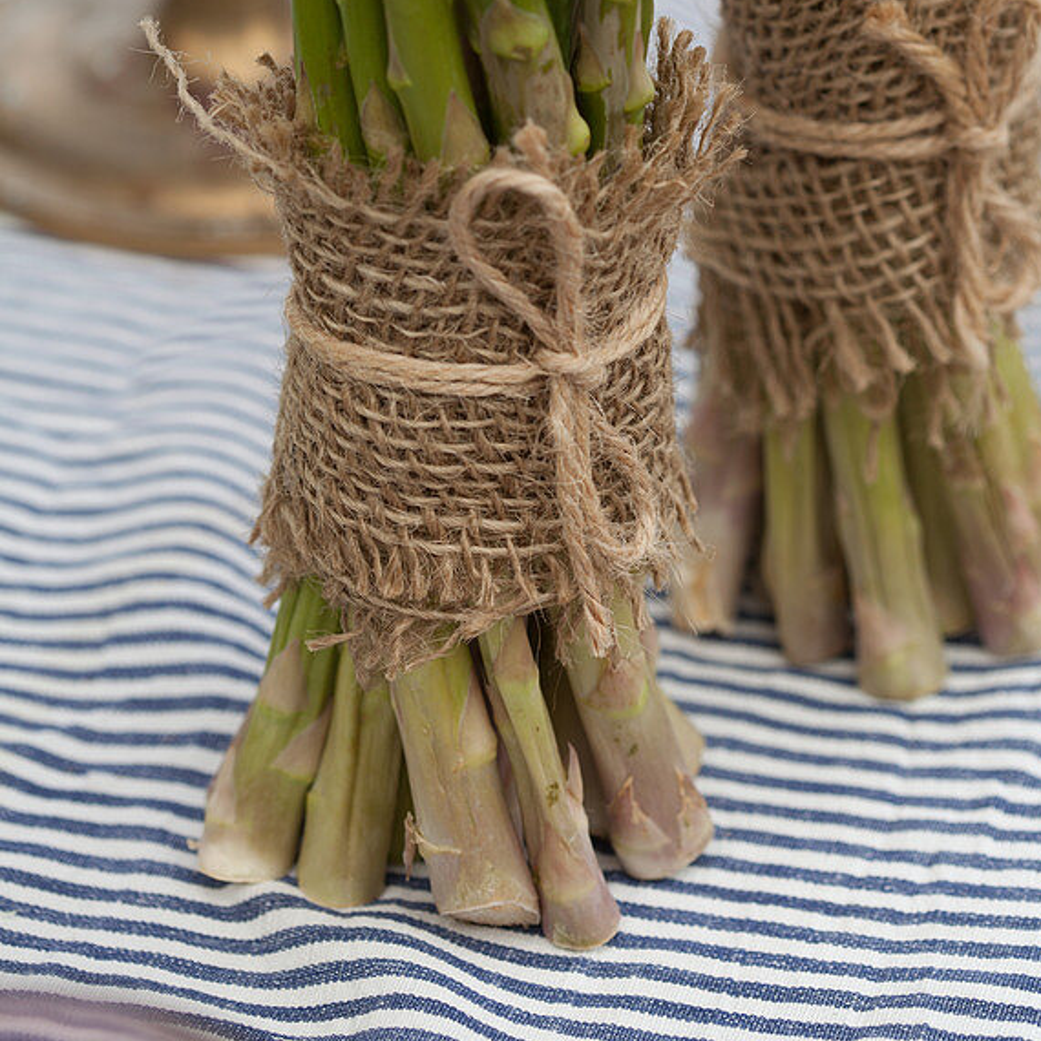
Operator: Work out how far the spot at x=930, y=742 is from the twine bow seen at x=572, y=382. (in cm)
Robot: Around 10.2 centimeters
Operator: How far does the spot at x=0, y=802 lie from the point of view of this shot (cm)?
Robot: Around 51.9 centimeters
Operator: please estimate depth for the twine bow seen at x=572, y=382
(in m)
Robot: Around 0.471 meters
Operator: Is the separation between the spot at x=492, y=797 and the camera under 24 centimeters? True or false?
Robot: False
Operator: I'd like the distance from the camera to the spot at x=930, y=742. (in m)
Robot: Around 0.535 meters
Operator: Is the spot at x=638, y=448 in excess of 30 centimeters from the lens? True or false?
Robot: True
